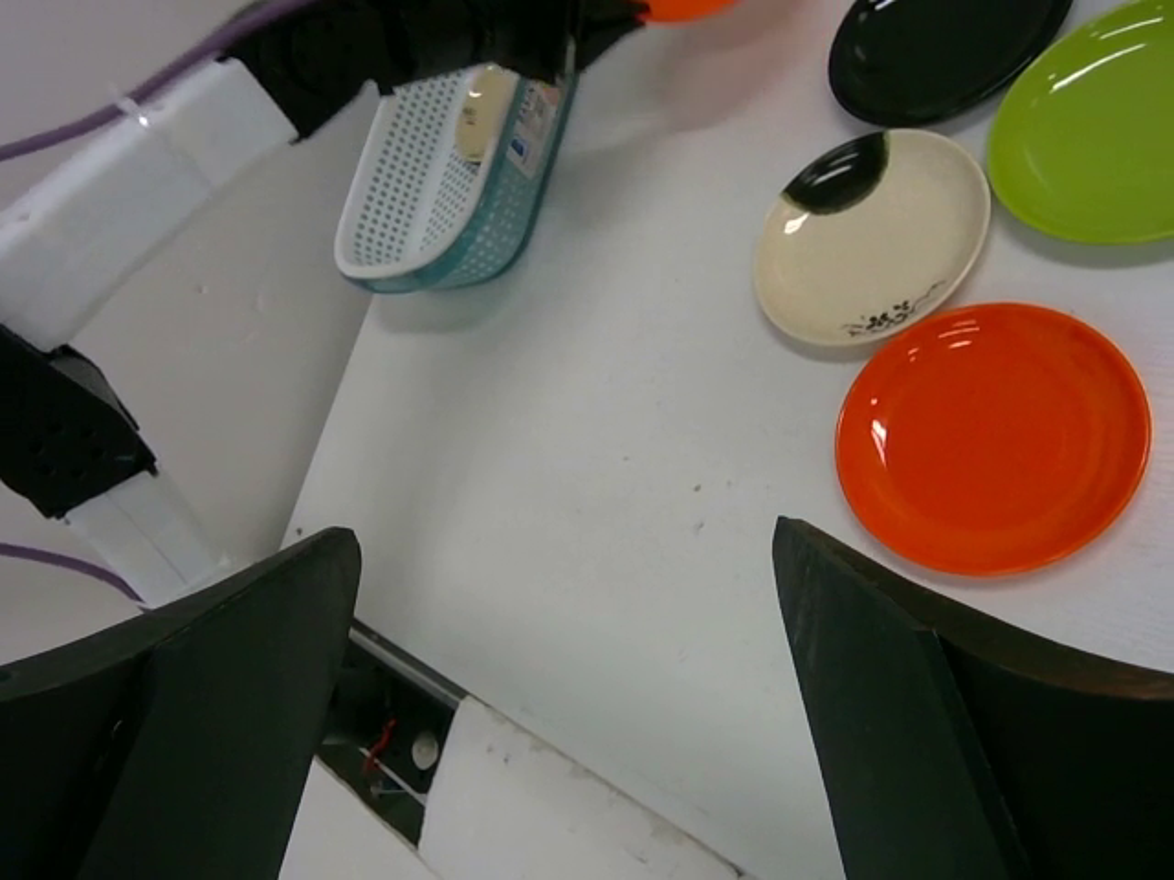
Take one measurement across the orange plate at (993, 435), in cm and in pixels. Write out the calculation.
Physical span ≈ 14.5 cm
Edge pixels: (994, 305), (994, 574)
Span in pixels = 574 - 305 = 269 px
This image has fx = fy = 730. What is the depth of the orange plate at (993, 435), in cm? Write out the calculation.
Depth = focal length × physical span / span in pixels = 730 × 14.5 / 269 = 39.3 cm
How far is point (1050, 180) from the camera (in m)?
0.39
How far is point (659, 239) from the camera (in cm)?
58.2
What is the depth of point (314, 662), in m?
0.12
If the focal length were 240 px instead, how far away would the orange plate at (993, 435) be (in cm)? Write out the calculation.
Depth = focal length × physical span / span in pixels = 240 × 14.5 / 269 = 12.9 cm
